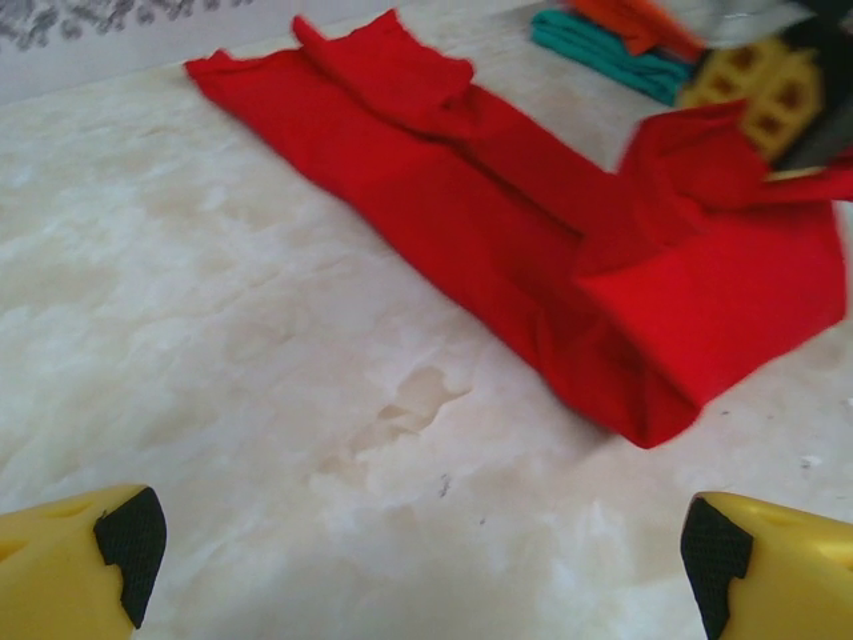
The separation between the fingertips and the red cloth at pixel (649, 280) measures 136 millimetres.
